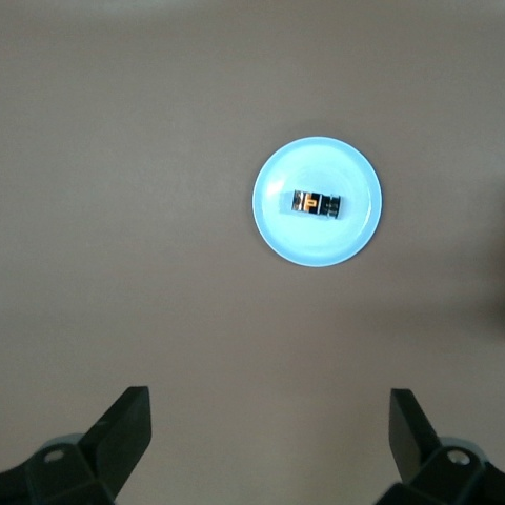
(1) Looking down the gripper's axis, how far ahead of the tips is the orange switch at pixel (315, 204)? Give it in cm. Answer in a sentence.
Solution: Along where the gripper points, the separation between its tips and the orange switch at pixel (315, 204) is 41.8 centimeters.
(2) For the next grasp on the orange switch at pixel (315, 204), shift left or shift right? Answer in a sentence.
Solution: Relative to the gripper, the orange switch at pixel (315, 204) is on the right.
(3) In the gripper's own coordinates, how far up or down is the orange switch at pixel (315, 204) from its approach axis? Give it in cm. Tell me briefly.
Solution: Move 9.9 centimeters up.
